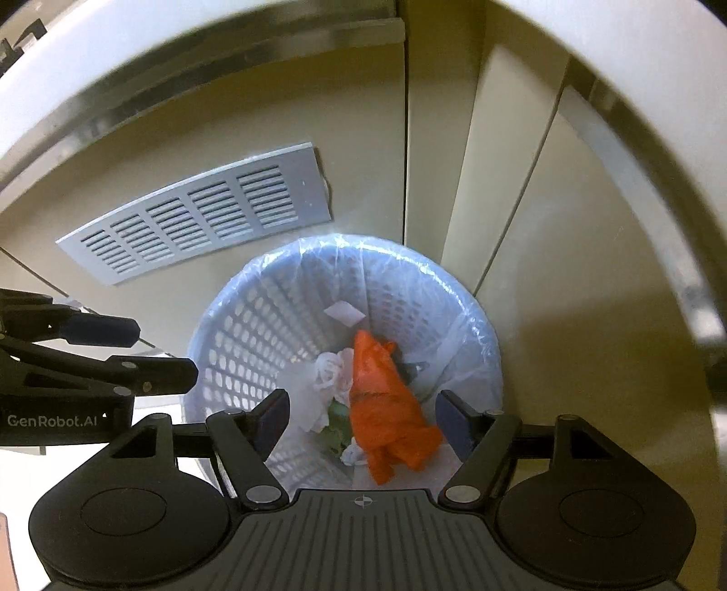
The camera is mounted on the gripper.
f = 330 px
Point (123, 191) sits 7 inches from the camera.
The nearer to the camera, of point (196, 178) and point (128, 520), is point (128, 520).
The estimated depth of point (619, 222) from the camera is 4 inches.
